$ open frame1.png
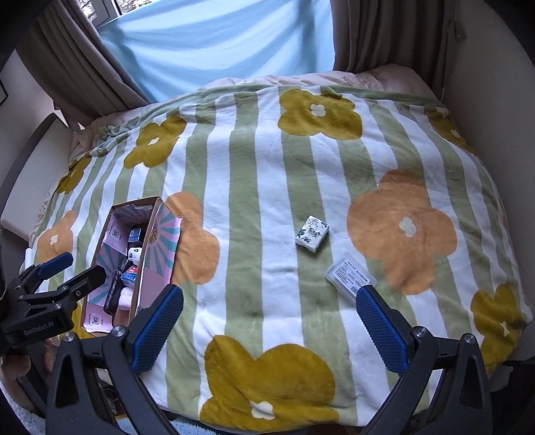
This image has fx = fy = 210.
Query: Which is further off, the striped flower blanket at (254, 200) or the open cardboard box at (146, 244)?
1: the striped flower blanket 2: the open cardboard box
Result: 1
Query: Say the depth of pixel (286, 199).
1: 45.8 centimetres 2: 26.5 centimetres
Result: 1
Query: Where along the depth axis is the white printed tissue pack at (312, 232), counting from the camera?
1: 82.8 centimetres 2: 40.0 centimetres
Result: 2
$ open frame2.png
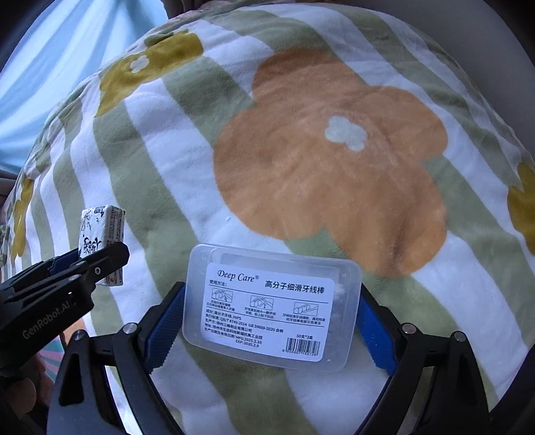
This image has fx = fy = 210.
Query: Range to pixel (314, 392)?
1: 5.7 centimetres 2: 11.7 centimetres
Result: 2
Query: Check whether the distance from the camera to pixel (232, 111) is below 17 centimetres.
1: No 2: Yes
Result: 1
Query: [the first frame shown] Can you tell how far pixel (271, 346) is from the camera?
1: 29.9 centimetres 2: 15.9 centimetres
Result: 1
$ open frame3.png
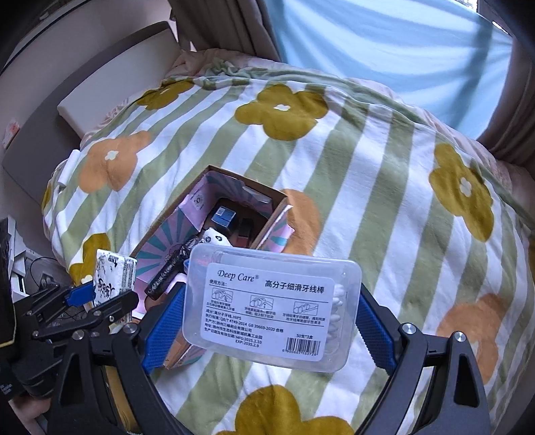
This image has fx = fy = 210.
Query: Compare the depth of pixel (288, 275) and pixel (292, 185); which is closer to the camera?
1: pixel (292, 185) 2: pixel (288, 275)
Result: 2
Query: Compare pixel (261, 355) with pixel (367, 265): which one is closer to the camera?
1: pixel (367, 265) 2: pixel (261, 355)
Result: 2
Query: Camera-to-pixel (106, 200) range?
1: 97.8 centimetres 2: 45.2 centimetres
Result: 2
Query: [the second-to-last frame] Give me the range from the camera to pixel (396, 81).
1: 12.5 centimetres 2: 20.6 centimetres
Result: 2
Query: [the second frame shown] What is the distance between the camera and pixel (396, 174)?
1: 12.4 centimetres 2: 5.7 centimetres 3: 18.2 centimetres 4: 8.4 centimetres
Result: 3
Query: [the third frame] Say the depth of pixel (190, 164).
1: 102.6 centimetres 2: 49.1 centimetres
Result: 2
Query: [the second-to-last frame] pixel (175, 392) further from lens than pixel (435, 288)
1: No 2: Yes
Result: 2
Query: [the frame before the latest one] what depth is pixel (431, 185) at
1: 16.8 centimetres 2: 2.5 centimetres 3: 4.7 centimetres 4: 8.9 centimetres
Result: 1
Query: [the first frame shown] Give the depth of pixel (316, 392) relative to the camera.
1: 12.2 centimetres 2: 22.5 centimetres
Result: 2
